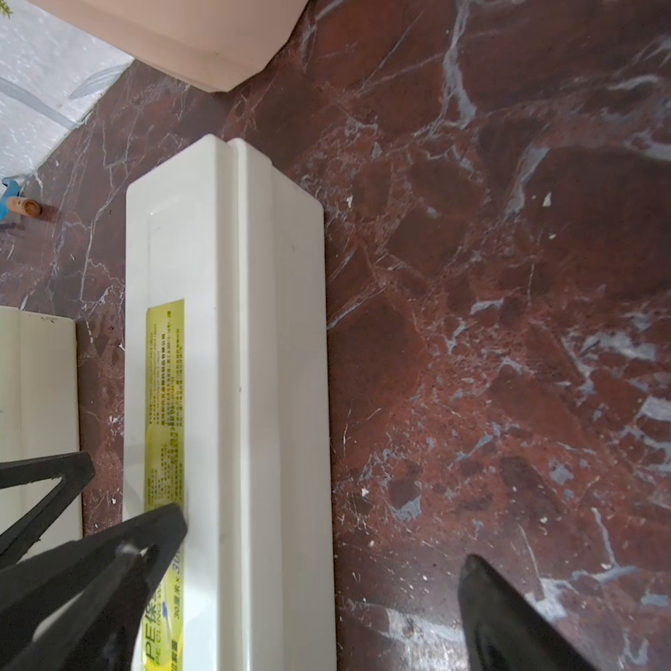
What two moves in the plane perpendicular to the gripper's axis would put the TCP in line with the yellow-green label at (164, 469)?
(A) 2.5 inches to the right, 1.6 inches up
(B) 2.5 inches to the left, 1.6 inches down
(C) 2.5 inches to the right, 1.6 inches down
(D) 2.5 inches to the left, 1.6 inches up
(B) 2.5 inches to the left, 1.6 inches down

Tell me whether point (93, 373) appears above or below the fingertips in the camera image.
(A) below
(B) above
(B) above

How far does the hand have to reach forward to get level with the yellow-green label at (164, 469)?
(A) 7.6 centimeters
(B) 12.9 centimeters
(A) 7.6 centimeters

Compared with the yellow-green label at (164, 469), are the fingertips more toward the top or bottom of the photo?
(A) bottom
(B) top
(A) bottom

